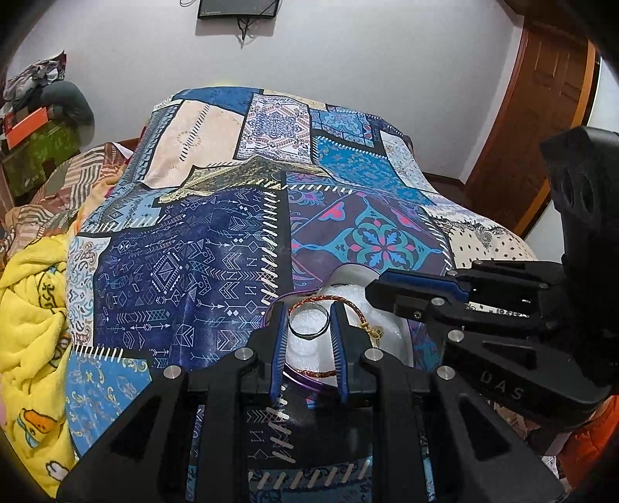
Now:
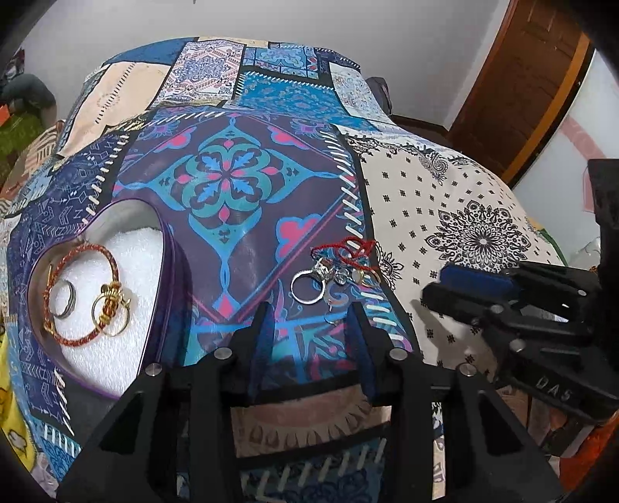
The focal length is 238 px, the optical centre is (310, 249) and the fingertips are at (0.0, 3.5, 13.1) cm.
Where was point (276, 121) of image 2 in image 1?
[391, 204]
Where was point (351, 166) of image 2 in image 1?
[446, 244]
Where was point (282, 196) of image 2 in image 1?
[419, 266]
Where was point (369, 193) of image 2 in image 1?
[456, 262]
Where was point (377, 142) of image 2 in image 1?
[451, 222]
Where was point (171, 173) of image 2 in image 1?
[343, 241]
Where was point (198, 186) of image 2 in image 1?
[367, 254]
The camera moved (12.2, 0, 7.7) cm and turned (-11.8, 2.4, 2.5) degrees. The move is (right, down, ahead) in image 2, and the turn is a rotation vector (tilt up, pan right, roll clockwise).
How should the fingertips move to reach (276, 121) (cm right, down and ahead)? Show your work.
Same point in image 1: (391, 204)
Lens distortion: too large to triangulate
Depth ≈ 20.0 cm
Right of the camera ≈ -3.2 cm
Down from the camera ≈ -12.0 cm
Offset = (right, down, depth) - fingertips = (-3.2, -12.0, 20.0) - (0.0, 3.5, 13.1) = (-3.2, -15.5, 6.9) cm
If I closed now, would that point be between the fingertips? no
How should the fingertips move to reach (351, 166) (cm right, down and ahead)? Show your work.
Same point in image 1: (446, 244)
Lens distortion: too large to triangulate
Depth ≈ 18.4 cm
Right of the camera ≈ 3.3 cm
Down from the camera ≈ -6.7 cm
Offset = (right, down, depth) - fingertips = (3.3, -6.7, 18.4) - (0.0, 3.5, 13.1) = (3.3, -10.2, 5.3) cm
If I closed now, would that point be between the fingertips? no
